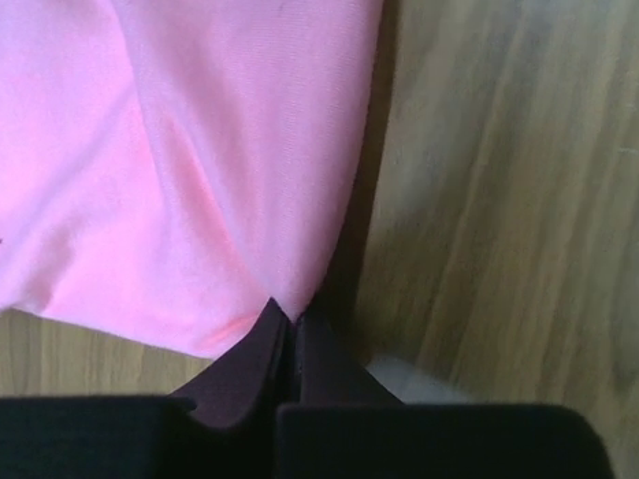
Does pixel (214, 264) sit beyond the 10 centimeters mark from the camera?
yes
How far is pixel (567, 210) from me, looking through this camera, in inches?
Around 4.7 inches.
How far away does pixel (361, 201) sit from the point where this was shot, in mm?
That's 141 millimeters.
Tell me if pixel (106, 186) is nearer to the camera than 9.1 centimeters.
no
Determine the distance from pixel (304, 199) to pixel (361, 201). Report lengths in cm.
I'd say 1.6 centimeters.
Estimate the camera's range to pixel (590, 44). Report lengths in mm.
109 millimeters from the camera.
